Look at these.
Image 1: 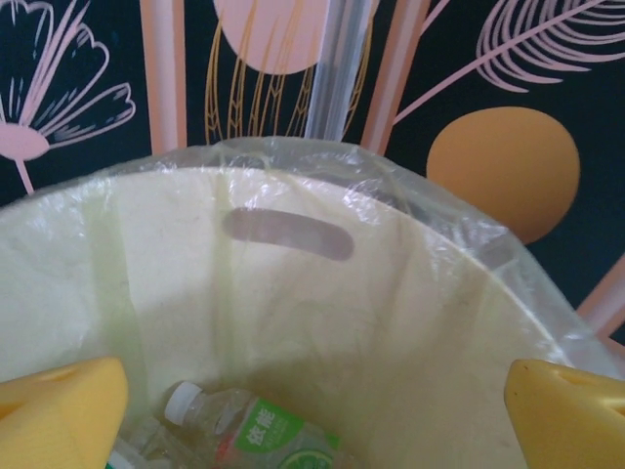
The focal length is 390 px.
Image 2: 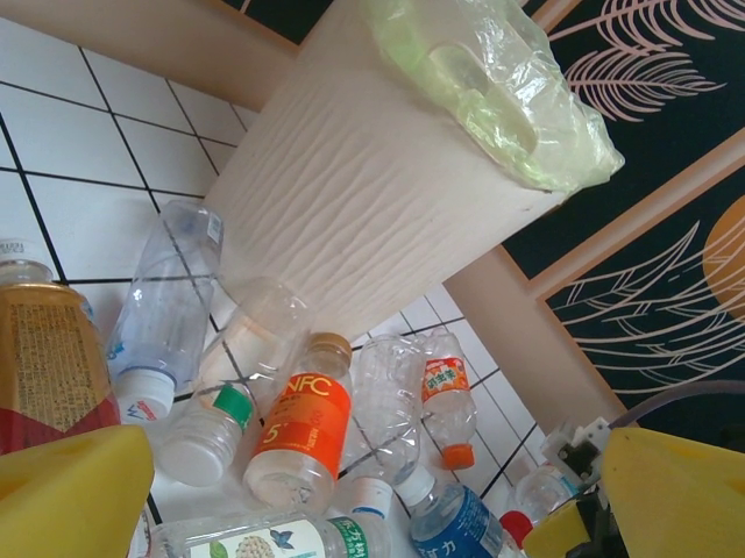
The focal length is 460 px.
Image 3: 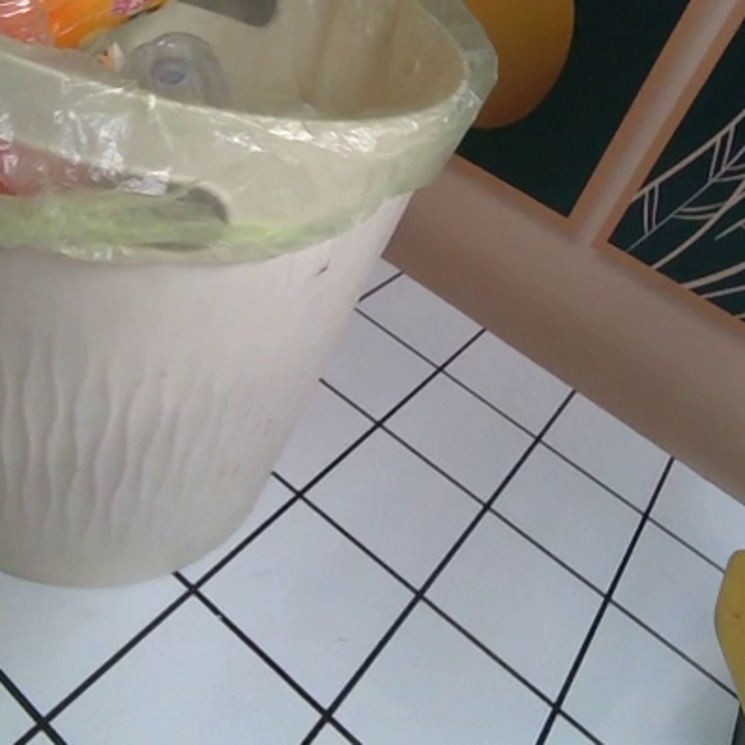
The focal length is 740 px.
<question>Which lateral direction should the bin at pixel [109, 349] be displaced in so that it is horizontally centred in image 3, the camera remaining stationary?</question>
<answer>Right</answer>
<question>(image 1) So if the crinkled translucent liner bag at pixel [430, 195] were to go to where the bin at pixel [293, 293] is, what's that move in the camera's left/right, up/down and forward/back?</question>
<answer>Left: 82 mm, then down: 65 mm, then forward: 58 mm</answer>
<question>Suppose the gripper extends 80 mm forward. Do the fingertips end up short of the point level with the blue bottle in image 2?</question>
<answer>Yes</answer>
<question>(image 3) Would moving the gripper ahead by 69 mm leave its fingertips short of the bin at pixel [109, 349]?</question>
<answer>Yes</answer>
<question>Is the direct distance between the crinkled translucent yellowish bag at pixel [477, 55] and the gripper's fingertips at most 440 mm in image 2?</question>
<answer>Yes</answer>
